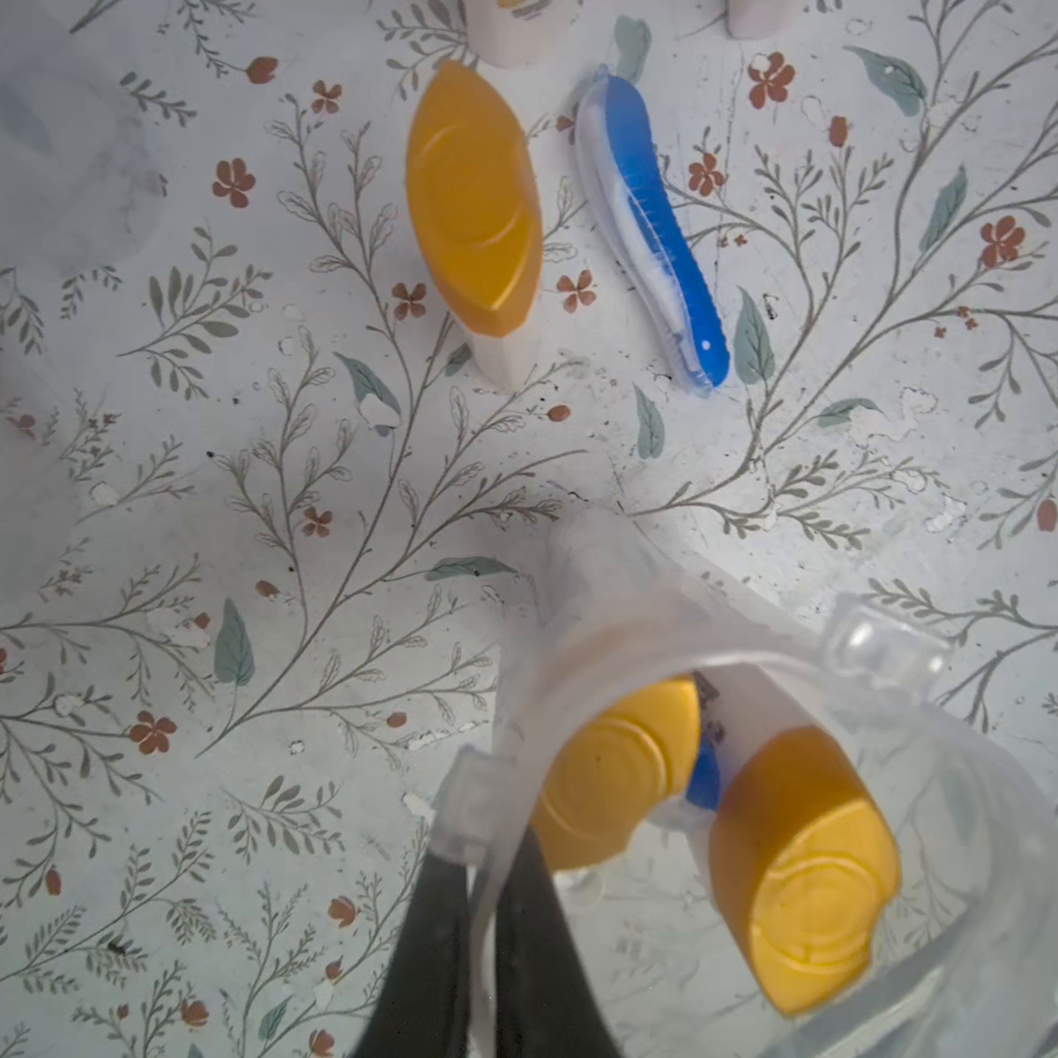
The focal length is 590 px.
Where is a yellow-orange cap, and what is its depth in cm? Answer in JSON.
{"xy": [471, 182], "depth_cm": 11.2}
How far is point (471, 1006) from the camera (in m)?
0.062
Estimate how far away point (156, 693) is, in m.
0.247
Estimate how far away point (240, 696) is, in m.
0.244
